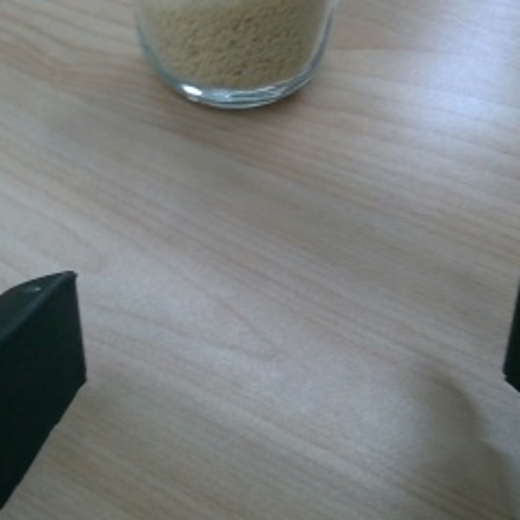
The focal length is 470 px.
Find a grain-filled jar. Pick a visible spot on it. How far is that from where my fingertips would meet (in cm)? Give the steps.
Where the fingertips would meet: at (292, 287), depth ≈ 11.2 cm
Grain-filled jar: at (230, 48), depth ≈ 12.4 cm
Ahead = object depth − fingertip depth = 12.4 − 11.2 = 1.2 cm
Right of the fingertips ≈ -1.5 cm
Down from the fingertips ≈ -6.2 cm
Distance = √(ahead² + right² + down²) = √(1.2² + (-1.5)² + (-6.2)²) = 6.5 cm
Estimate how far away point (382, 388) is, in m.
0.106
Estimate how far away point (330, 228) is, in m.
0.128
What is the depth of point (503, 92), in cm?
16.1
